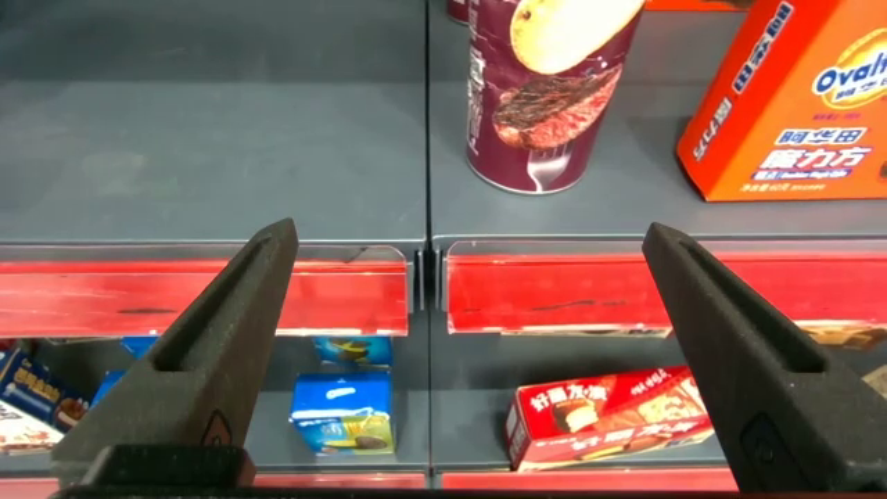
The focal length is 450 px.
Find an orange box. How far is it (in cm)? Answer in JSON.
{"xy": [783, 140], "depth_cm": 20.0}
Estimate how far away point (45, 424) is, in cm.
48.0
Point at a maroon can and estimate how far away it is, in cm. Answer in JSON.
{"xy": [549, 43], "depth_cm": 17.4}
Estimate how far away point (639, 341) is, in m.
0.621
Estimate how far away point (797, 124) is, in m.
0.193
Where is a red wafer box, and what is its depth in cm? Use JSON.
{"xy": [611, 416], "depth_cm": 46.1}
